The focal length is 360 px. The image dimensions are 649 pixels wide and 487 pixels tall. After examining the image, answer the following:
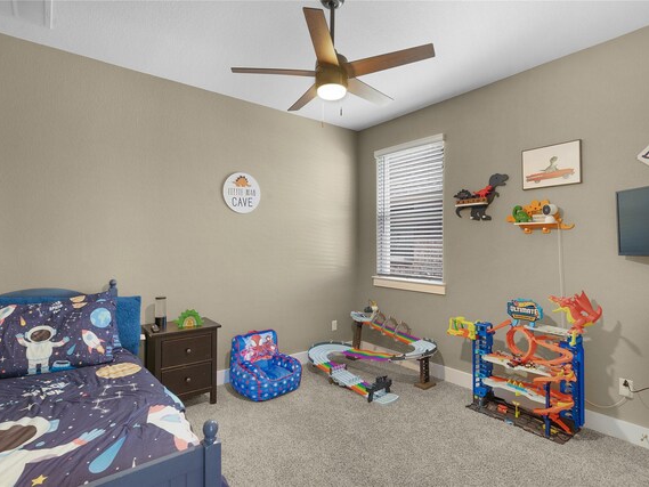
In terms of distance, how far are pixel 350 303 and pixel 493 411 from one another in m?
1.98

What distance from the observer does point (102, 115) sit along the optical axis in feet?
9.17

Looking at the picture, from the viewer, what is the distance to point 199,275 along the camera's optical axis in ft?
10.7

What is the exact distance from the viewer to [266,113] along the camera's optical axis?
3.68 meters

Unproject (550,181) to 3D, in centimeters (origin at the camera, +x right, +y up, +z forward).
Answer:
(173, 47, 283)

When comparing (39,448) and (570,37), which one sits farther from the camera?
(570,37)

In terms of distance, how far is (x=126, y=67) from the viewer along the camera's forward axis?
2887mm

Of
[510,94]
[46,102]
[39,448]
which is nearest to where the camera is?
[39,448]

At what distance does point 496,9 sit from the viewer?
220 centimetres

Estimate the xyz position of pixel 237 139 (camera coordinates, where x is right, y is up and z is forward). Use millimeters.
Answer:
(-841, 1004, 3494)

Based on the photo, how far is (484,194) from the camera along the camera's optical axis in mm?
3205

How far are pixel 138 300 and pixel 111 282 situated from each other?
271 millimetres

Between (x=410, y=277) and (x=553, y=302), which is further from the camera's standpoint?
(x=410, y=277)

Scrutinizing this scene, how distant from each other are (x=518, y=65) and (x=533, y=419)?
268 centimetres

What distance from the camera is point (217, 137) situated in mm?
3370

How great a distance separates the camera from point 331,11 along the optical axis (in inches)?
80.5

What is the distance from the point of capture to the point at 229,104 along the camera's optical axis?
3.44 m

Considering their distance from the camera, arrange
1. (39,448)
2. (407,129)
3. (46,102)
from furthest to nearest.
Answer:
(407,129) → (46,102) → (39,448)

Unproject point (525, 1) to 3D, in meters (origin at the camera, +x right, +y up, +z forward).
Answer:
(1.16, 1.40, 2.14)

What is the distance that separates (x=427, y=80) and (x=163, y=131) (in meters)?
2.30

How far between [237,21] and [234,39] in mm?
204

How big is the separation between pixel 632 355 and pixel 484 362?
92cm

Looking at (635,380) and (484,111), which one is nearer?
(635,380)
